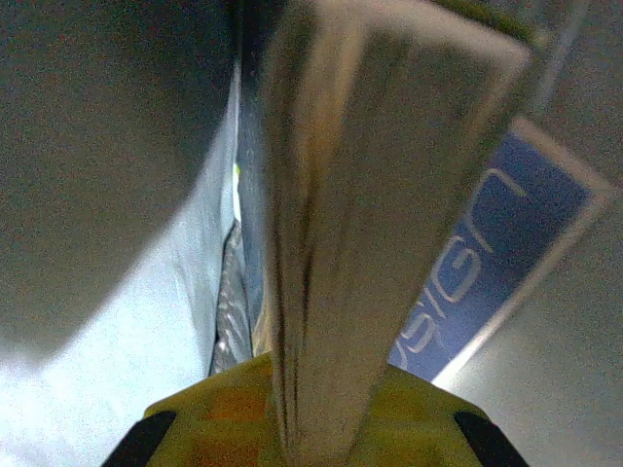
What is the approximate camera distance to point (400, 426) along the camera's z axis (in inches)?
2.38

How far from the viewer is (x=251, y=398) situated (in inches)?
2.83

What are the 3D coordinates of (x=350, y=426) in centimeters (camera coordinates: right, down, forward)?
(0.7, 3.1, 6.0)

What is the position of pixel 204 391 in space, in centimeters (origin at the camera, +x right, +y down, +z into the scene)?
(-1.9, 2.9, 7.0)

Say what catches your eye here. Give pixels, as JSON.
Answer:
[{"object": "book", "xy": [341, 195]}]

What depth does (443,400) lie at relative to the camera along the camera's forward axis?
68mm

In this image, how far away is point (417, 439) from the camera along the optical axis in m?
0.059

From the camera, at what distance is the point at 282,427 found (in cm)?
6.0

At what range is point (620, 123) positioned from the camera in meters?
0.090

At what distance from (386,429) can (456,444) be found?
0.034 feet

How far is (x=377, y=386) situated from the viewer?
72mm

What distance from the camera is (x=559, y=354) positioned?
0.360 ft
